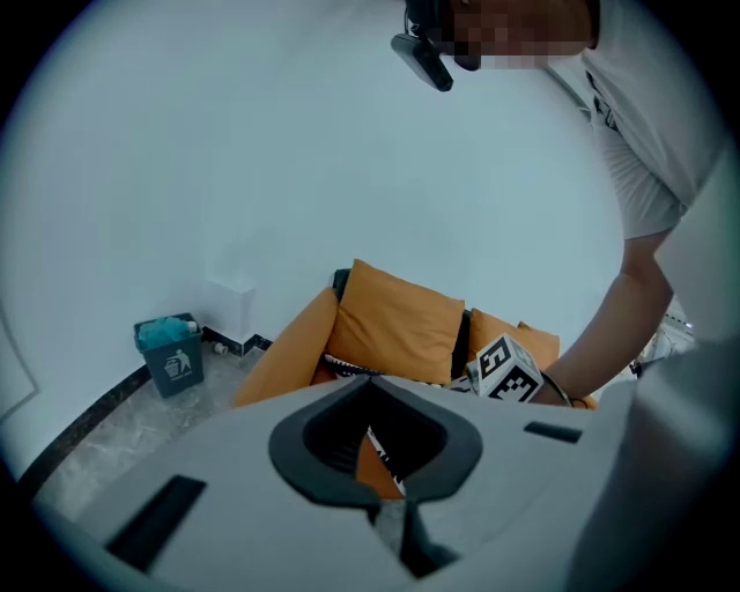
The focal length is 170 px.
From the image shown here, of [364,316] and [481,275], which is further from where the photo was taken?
[481,275]

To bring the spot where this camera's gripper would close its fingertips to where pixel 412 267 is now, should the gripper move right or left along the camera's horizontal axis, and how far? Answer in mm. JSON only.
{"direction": "right", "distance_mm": 193}

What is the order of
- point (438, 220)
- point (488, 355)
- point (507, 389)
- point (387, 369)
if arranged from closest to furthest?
point (507, 389)
point (488, 355)
point (387, 369)
point (438, 220)

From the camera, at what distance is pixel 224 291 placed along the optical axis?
75.9 cm

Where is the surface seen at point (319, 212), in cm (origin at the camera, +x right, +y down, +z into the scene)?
(-22.4, -38.2, 72.8)

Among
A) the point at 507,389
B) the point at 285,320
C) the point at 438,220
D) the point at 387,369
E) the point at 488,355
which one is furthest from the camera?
the point at 285,320

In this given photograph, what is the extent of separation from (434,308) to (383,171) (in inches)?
24.80

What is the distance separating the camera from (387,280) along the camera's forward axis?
2.226ft

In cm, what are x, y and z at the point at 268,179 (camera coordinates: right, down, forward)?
(-47.4, -55.2, 66.6)

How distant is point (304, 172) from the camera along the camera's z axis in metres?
0.67

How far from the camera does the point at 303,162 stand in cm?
64.9

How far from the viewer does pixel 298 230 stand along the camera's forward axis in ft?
2.47

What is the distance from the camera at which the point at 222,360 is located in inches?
31.52

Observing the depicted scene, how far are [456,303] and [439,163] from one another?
64.3cm

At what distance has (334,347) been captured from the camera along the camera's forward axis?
1.930 feet

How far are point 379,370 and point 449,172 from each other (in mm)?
893

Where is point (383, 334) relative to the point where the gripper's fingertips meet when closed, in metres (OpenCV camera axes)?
(0.042, 0.084, 0.503)

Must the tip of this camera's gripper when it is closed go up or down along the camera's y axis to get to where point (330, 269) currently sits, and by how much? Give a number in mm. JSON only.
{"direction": "up", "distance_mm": 179}

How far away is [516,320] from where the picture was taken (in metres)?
0.84

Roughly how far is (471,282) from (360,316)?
59.1 centimetres

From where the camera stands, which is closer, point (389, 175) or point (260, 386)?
point (260, 386)

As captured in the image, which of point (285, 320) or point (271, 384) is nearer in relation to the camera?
point (271, 384)

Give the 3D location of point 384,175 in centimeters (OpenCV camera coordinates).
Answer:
(6.7, -53.6, 67.7)

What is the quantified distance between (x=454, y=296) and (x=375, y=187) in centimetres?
64.1

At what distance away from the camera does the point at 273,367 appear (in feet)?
0.94

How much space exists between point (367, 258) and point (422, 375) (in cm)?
55.1

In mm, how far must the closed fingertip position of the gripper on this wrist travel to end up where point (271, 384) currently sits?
246
